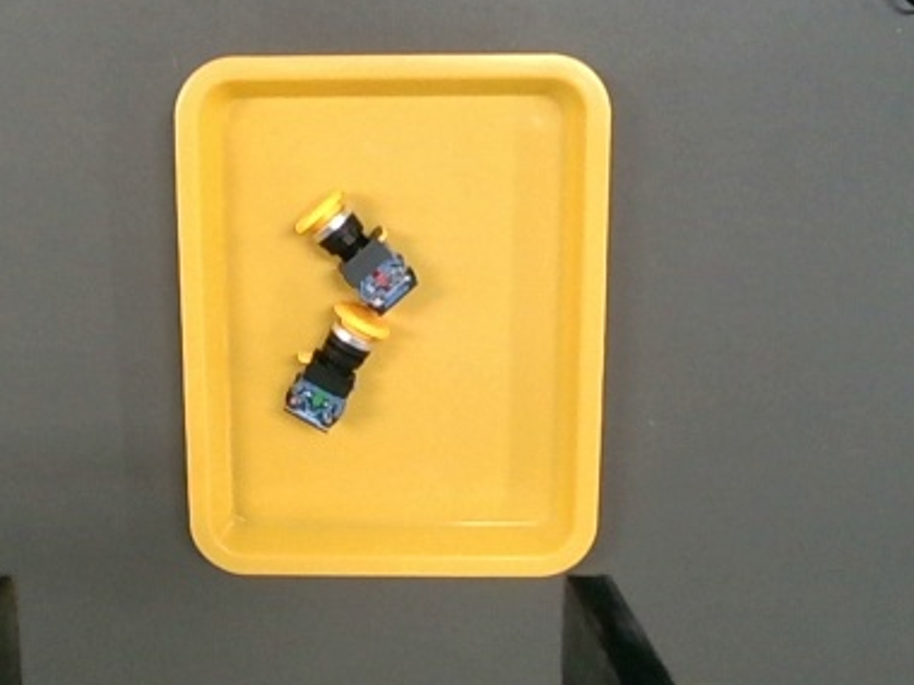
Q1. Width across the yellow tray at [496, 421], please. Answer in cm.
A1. roughly 26.5 cm

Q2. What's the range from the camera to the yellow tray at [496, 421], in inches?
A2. roughly 24.4 in

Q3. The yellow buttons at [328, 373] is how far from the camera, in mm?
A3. roughly 590 mm

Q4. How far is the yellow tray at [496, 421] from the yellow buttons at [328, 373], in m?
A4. roughly 0.121 m

